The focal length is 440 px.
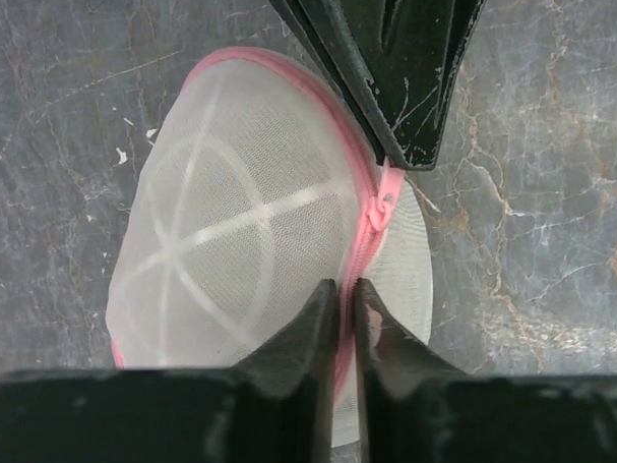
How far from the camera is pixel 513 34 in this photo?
0.23m

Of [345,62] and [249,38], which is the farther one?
[249,38]

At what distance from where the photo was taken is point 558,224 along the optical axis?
23.1 cm

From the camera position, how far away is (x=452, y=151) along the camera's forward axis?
24.3 cm

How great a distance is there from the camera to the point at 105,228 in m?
0.30

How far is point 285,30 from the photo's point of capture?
0.27 m

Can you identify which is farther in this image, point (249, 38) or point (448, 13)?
point (249, 38)

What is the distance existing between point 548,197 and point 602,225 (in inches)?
1.27

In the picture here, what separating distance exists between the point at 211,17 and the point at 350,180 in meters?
0.19

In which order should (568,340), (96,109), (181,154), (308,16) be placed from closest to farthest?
1. (308,16)
2. (181,154)
3. (568,340)
4. (96,109)

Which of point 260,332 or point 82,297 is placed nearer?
point 260,332

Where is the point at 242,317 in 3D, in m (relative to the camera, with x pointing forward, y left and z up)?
(0.156, 0.023, -0.030)

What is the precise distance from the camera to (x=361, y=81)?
0.10 meters

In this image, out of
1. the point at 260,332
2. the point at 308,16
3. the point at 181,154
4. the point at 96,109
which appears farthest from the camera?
the point at 96,109

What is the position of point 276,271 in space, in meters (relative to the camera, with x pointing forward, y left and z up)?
(0.152, 0.010, -0.014)

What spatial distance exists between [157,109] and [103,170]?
54 millimetres

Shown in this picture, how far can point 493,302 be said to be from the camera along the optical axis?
24.1 cm

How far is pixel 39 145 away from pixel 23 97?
0.03 m

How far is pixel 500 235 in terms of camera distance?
238 mm

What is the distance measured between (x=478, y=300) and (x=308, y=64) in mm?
170

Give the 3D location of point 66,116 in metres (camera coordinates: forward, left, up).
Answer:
(0.303, 0.157, 0.075)

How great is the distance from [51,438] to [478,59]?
0.26 m

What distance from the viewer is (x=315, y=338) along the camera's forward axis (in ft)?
0.31
